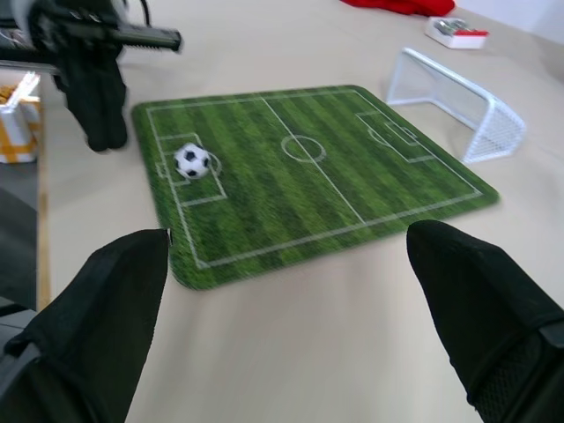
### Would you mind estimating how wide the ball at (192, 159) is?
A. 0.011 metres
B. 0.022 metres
B. 0.022 metres

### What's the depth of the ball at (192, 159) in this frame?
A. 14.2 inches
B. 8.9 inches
B. 8.9 inches

